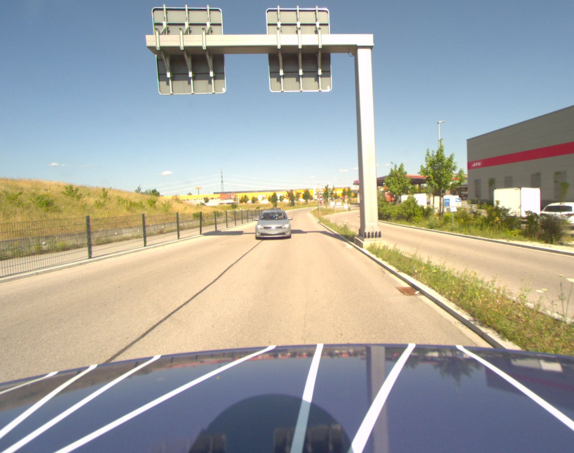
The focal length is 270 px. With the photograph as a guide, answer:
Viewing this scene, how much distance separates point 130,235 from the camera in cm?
1816

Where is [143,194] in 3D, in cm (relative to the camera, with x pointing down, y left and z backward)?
(-486, 2042, -4250)

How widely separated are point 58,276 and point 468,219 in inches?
633

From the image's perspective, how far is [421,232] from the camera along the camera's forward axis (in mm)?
14262

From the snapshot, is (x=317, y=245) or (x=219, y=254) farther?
(x=317, y=245)

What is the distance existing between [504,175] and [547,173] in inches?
204

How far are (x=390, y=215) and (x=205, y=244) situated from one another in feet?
51.3

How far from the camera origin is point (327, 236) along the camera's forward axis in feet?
49.1

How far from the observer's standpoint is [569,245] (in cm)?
946

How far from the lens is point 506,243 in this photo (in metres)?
8.92

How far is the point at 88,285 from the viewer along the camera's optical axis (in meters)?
6.91

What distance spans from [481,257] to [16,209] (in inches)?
954

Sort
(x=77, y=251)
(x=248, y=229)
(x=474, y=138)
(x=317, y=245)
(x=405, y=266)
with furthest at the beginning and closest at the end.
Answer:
(x=474, y=138)
(x=248, y=229)
(x=77, y=251)
(x=317, y=245)
(x=405, y=266)

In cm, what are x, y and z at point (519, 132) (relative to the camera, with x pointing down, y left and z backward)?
(-975, -2444, -2490)

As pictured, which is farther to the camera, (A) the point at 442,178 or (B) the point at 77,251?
(A) the point at 442,178

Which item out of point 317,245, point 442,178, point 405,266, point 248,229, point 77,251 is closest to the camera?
point 405,266

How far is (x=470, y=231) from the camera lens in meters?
11.6

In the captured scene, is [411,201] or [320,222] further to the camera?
[320,222]

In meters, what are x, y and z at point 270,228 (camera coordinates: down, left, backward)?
(0.07, 0.64, -13.14)

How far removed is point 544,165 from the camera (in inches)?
886

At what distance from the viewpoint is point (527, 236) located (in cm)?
967

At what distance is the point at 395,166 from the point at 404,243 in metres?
15.3

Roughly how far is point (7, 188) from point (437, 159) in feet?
96.3
